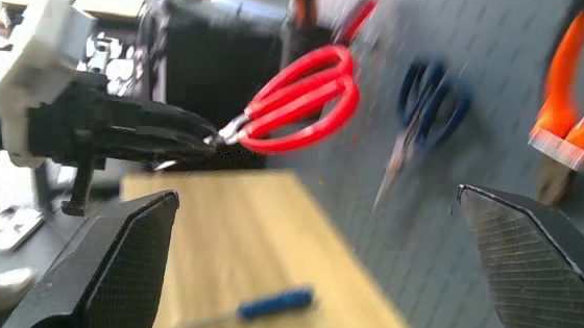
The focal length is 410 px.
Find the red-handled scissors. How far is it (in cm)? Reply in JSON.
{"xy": [296, 94], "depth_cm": 26.4}
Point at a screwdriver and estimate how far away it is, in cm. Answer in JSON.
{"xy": [296, 298], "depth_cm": 45.4}
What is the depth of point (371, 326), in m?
0.436
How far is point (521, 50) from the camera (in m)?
0.294
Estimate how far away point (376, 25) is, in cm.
46.5
